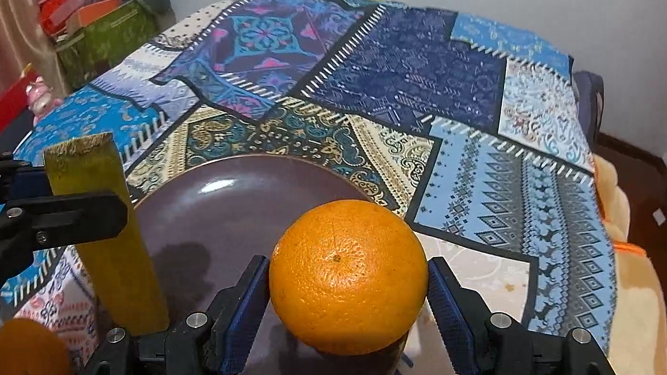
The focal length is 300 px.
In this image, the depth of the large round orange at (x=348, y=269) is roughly 96 mm.
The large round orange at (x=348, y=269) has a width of 59 mm.
